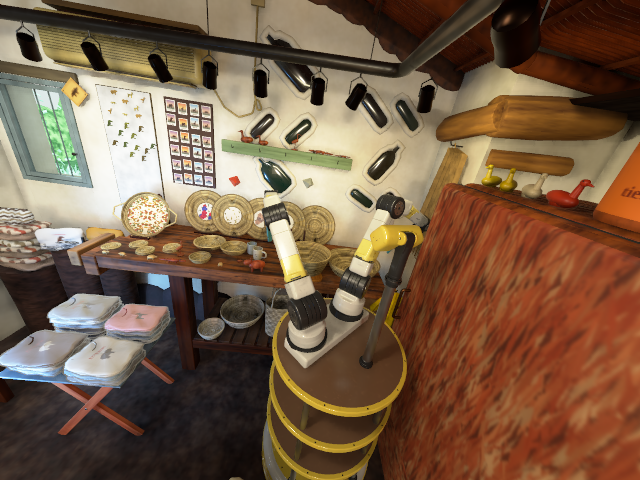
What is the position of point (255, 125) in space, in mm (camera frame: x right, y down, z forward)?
(-425, -755, 1493)

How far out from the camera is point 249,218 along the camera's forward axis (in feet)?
5.558

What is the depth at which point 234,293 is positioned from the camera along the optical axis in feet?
6.736

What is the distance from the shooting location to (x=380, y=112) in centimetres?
145.5

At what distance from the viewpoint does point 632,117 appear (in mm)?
1013

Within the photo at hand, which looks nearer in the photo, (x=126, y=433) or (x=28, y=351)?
(x=28, y=351)

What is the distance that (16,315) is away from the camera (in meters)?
1.741

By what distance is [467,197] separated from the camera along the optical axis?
81.7cm

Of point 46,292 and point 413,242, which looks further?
point 46,292

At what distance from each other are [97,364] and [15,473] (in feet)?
2.508

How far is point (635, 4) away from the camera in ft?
2.147

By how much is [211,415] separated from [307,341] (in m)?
1.144

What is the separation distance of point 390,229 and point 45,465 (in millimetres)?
2029

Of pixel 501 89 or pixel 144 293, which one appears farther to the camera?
pixel 144 293

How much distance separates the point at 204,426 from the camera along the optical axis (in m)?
1.380

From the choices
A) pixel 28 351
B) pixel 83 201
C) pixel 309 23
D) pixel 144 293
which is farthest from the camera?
pixel 144 293

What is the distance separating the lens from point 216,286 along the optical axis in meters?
1.885

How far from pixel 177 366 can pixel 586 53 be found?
112.25 inches

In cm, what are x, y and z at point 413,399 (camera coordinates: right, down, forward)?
(40.8, 69.6, 98.8)

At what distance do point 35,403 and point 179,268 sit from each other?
1226 millimetres

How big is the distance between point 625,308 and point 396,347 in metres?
0.739

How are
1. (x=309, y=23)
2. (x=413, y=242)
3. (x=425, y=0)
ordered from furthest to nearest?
(x=309, y=23) → (x=425, y=0) → (x=413, y=242)

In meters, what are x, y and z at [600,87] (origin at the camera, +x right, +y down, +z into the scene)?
(1.199, -0.652, 0.967)
